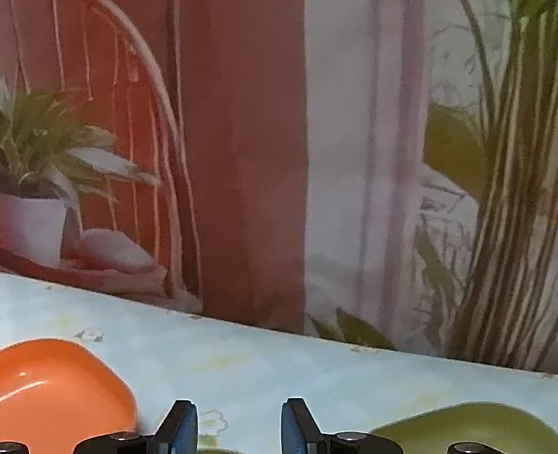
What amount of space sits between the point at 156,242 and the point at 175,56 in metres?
0.192

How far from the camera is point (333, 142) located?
42.6 cm

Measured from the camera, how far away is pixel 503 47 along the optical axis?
34.5 centimetres

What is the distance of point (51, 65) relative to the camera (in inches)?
18.78

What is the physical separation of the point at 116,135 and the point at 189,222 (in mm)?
108

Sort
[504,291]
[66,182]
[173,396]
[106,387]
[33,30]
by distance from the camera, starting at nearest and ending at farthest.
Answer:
1. [106,387]
2. [173,396]
3. [504,291]
4. [33,30]
5. [66,182]

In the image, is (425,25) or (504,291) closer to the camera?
(425,25)

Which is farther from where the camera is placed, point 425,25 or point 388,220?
point 388,220

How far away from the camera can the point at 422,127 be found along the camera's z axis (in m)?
0.397

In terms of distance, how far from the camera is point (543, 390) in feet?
1.205

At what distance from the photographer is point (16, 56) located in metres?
0.486

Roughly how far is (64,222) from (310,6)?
347mm

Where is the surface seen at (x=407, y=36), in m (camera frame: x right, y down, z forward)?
(0.094, -0.138, 0.368)

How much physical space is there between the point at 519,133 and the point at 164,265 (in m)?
0.360

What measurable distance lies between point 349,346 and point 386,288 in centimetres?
6.5

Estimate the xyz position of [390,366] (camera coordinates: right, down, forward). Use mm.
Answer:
(88, 106, 403)

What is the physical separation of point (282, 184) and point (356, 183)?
6.4cm

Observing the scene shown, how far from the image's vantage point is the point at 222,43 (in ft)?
1.363

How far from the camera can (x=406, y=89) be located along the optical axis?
1.270 ft

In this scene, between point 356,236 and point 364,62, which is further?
point 356,236

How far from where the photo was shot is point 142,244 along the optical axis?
1.775ft

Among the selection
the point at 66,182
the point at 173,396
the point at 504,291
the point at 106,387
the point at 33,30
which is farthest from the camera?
the point at 66,182

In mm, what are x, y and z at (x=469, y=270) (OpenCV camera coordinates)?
(157, 33, 426)
